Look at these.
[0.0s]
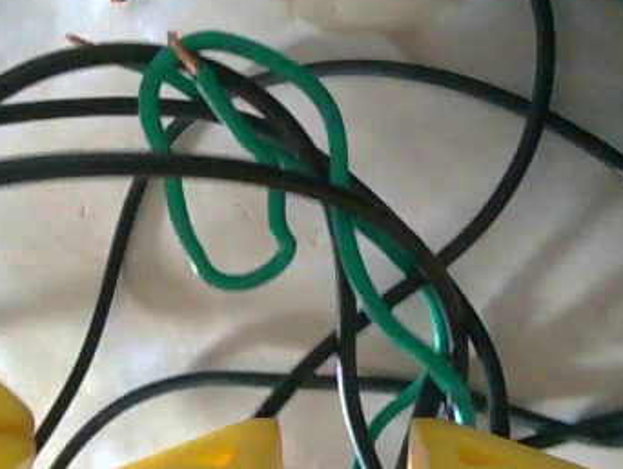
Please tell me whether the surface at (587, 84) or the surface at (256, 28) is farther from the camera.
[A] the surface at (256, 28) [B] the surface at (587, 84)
A
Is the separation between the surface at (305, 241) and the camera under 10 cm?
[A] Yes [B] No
B
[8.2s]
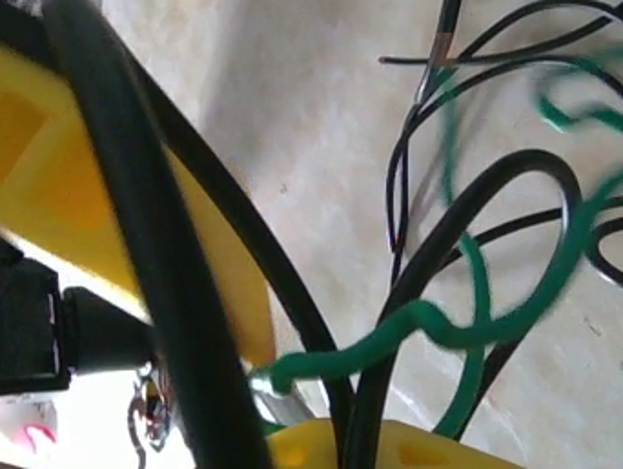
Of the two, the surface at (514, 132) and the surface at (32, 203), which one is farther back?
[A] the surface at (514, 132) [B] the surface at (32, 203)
A
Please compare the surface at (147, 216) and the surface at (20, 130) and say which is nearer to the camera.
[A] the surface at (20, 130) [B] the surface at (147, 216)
B
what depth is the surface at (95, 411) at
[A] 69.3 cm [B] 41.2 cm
A
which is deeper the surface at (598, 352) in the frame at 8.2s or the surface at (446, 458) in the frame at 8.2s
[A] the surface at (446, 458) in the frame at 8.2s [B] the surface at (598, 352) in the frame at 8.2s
B
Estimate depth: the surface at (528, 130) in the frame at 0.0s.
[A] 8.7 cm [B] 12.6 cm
B
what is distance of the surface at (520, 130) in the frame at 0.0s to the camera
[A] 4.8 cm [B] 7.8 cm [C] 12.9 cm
C
